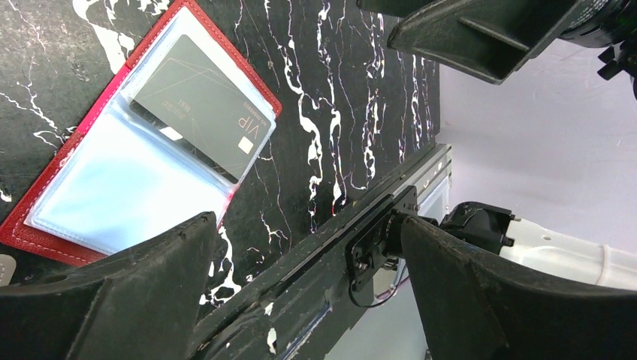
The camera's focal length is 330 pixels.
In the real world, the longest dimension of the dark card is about 8.3 centimetres.
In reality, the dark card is 5.3 centimetres wide.
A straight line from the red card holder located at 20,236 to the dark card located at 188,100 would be 10.4 centimetres long.
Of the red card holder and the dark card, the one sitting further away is the dark card.
